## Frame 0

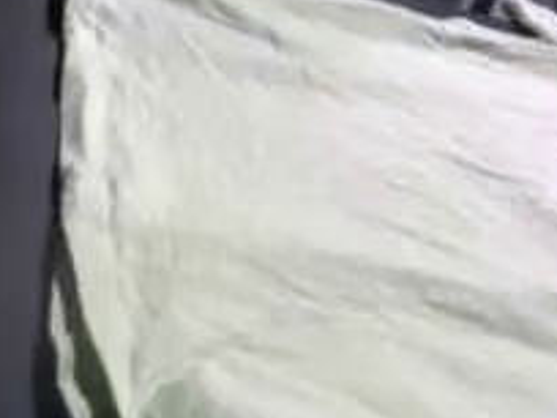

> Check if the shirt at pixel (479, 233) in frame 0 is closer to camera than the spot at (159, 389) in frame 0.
No.
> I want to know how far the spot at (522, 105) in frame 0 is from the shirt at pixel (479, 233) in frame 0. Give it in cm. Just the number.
17.3
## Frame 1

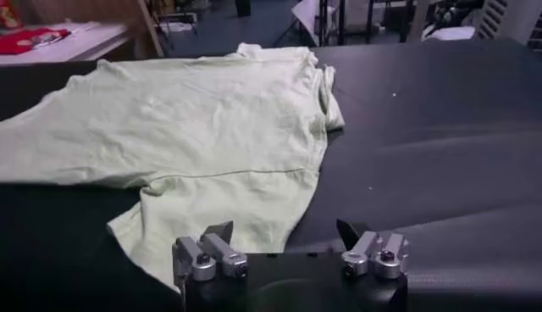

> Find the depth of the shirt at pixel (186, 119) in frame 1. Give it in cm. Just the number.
43.6
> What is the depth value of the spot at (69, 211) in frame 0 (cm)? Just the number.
30.7
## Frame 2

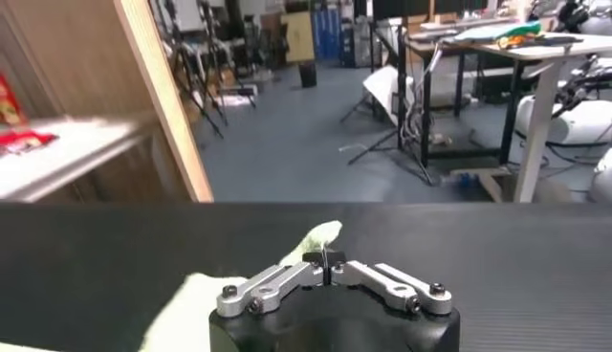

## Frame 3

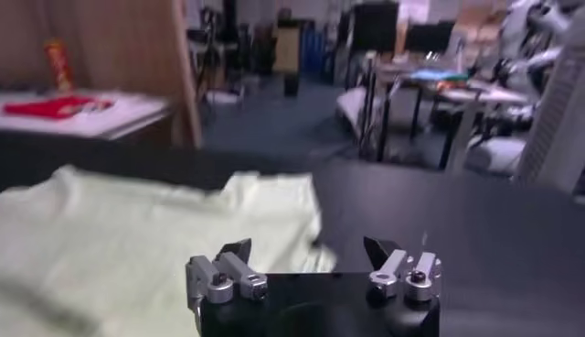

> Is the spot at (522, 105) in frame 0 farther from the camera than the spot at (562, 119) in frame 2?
No.
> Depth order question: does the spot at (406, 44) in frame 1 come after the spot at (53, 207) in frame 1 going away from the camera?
Yes.
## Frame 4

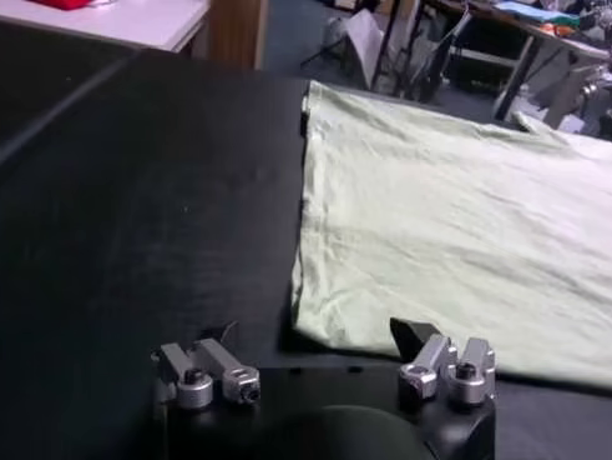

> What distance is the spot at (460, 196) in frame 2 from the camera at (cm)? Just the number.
174.3
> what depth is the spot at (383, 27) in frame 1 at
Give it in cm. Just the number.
348.0
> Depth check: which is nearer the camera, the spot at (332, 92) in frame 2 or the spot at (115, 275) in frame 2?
spot at (115, 275) in frame 2
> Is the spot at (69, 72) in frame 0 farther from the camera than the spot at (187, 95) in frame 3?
No.
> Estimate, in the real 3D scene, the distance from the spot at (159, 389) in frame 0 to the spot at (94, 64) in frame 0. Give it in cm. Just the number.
19.4
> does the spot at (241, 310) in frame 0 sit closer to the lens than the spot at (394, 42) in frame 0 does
Yes.
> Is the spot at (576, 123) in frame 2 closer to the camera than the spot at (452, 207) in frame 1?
No.
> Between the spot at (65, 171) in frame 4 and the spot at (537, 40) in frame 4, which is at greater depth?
spot at (537, 40) in frame 4
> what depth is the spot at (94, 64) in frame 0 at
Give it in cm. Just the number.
41.1
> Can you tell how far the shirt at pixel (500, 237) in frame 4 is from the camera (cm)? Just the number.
37.4
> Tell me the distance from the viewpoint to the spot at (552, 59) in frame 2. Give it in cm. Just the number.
102.6
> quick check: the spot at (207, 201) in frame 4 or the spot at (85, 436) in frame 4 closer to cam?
spot at (85, 436) in frame 4
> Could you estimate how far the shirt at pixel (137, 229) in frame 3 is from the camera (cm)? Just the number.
44.8
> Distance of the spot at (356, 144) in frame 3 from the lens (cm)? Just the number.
308.7
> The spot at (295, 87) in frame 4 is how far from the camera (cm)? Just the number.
56.5
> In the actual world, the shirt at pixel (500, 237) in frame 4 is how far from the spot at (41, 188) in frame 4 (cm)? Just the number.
38.6
